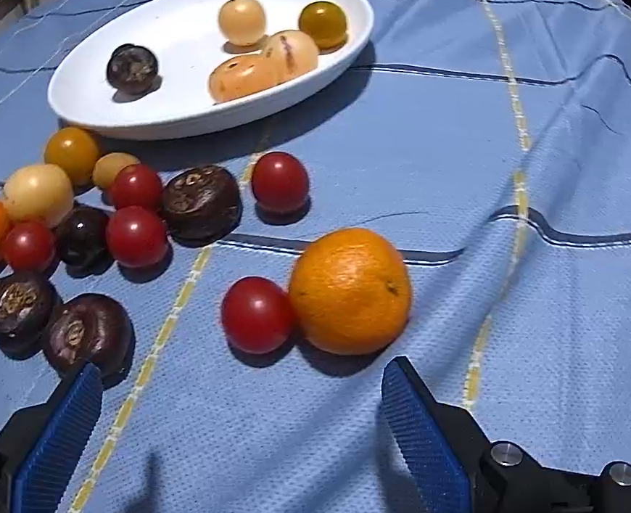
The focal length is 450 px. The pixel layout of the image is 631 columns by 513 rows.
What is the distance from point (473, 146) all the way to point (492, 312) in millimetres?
109

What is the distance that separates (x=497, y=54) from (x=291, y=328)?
276mm

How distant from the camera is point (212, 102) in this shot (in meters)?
0.283

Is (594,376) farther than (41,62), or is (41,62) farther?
(41,62)

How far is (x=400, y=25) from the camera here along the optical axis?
0.333 meters

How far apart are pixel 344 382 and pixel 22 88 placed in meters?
0.434

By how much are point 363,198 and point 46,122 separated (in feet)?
0.895

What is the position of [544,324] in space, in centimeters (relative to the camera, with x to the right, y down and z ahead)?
(9.9, 2.9, 17.2)

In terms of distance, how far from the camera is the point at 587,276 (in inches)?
7.12

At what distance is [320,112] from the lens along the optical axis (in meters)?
0.273

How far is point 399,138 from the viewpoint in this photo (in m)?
0.251

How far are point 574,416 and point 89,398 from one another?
168mm

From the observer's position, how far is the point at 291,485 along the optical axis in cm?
12.7

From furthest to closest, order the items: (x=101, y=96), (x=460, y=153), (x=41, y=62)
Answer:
(x=41, y=62) > (x=101, y=96) > (x=460, y=153)

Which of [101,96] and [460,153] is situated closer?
[460,153]

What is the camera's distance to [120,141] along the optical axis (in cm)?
27.2

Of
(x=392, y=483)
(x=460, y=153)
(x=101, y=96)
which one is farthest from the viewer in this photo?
(x=101, y=96)

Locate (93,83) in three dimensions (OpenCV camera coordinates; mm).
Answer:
(-181, -146, 318)

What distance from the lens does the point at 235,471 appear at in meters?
0.149

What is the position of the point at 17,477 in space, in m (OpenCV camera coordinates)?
(-0.052, 0.041, 0.060)

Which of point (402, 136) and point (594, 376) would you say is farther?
point (402, 136)

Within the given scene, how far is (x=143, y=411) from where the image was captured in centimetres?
16.5

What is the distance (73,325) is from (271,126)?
16.7cm
